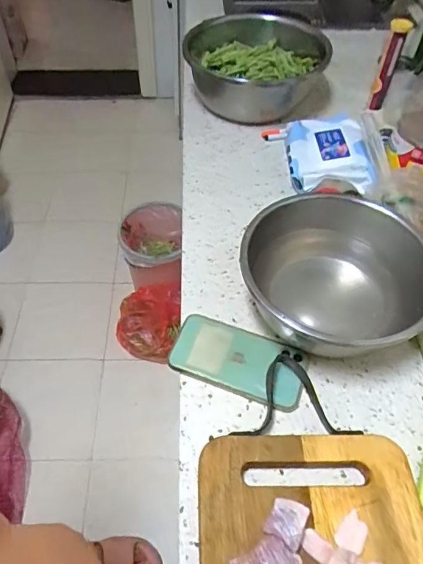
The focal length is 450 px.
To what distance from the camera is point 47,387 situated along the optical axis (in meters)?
1.371

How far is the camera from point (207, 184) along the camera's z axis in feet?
2.366

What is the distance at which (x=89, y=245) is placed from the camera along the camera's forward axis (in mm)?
1750

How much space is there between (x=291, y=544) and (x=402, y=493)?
0.394ft

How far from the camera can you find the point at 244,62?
2.714 ft

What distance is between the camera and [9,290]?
1.483m

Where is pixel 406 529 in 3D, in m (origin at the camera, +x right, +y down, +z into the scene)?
(0.172, 0.219, 0.412)

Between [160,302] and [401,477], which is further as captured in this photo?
[160,302]

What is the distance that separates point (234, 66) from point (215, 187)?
26.4cm

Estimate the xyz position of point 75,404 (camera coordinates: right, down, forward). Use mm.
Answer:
(-420, 376, 1378)

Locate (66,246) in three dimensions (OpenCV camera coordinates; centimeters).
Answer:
(-57.3, -14.0, 175.5)

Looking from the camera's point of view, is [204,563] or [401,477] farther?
[401,477]

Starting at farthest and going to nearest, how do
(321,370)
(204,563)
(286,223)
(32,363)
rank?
1. (32,363)
2. (286,223)
3. (321,370)
4. (204,563)

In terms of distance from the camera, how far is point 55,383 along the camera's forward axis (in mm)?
1374

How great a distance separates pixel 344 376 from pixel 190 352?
0.177 metres

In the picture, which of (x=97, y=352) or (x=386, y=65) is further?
(x=97, y=352)

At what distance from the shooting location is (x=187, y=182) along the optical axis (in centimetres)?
71.6

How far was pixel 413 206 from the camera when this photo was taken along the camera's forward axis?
60.3 cm

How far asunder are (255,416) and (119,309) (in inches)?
40.44

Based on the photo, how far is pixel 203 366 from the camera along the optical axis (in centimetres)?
51.4

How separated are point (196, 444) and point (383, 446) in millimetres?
185

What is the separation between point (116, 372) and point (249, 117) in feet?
2.876

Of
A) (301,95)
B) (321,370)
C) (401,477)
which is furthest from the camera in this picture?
(301,95)
